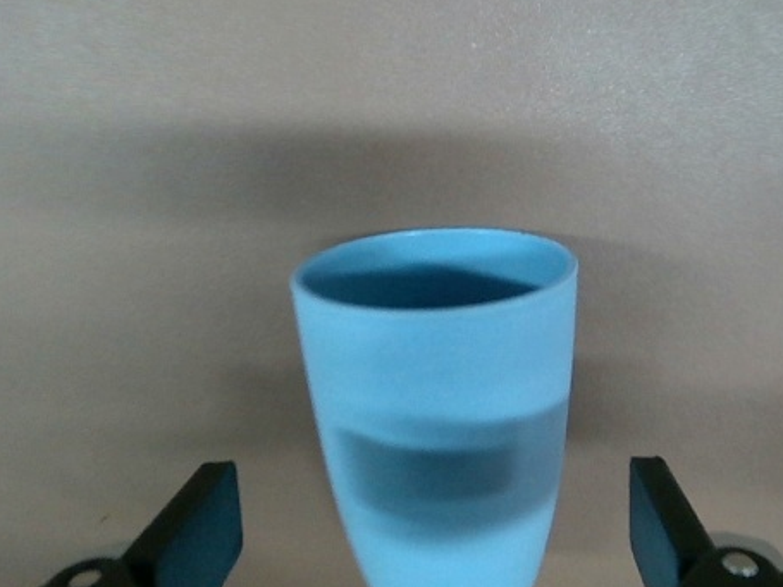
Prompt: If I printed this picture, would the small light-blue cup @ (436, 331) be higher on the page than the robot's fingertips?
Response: Yes.

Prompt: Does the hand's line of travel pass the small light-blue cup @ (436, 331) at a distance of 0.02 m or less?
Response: No.

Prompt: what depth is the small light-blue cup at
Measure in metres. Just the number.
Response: 0.16

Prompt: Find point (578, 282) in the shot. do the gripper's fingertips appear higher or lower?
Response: Lower.

